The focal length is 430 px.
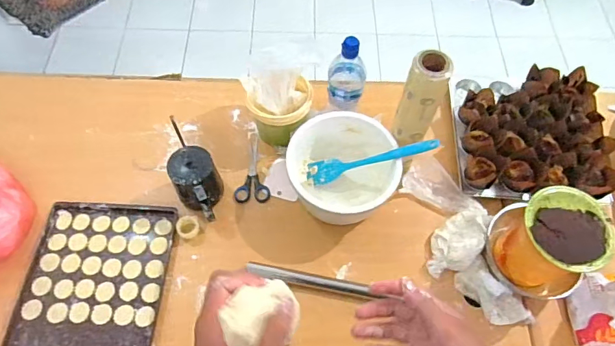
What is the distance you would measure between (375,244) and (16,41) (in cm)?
214.6

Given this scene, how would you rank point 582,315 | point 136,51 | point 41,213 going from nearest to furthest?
point 582,315
point 41,213
point 136,51

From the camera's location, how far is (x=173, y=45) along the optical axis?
6.926 ft

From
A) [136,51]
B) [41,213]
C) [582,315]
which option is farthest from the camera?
[136,51]

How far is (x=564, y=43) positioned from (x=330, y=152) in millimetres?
1754

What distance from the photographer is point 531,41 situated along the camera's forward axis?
210.5 cm

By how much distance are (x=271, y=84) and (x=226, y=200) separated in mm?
251

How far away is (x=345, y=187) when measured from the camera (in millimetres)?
870

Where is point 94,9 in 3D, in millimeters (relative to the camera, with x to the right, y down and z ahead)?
(-1060, -814, 2174)

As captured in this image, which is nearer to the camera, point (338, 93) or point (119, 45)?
point (338, 93)

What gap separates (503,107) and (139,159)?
787mm

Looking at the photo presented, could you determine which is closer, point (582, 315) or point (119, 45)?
point (582, 315)

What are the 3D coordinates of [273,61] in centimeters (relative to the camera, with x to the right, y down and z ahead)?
(-16.0, -52.3, 203.9)

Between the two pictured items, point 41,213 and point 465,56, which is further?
point 465,56

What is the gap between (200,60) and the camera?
202.6 centimetres

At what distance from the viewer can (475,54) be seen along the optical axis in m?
2.19

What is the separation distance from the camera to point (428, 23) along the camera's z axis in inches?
86.01

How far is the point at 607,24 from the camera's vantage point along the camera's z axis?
6.807 feet

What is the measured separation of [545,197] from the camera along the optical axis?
709 millimetres

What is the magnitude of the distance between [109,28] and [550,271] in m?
2.17

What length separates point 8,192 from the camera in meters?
0.80

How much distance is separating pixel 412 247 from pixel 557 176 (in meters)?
0.34

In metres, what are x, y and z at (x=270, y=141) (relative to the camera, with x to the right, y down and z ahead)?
(-0.080, -0.069, 0.933)
